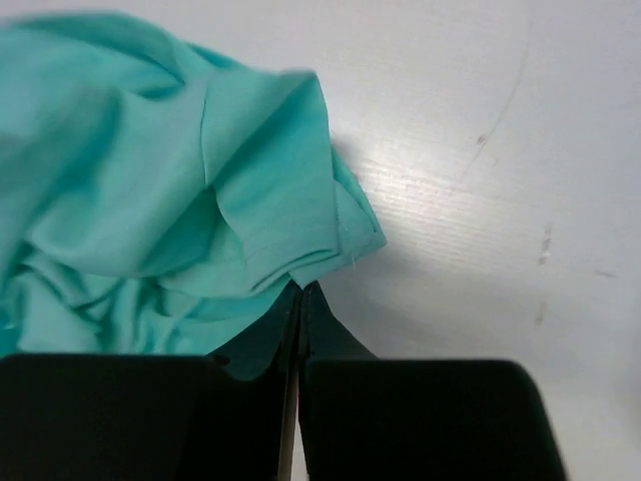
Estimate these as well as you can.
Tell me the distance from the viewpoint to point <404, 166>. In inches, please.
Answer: 8.6 in
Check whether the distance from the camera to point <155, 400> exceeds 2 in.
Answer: nope
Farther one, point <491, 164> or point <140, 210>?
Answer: point <491, 164>
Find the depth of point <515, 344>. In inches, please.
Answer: 8.3 in
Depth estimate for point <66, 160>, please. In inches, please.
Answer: 7.1 in
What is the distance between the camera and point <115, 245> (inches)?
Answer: 6.5 in
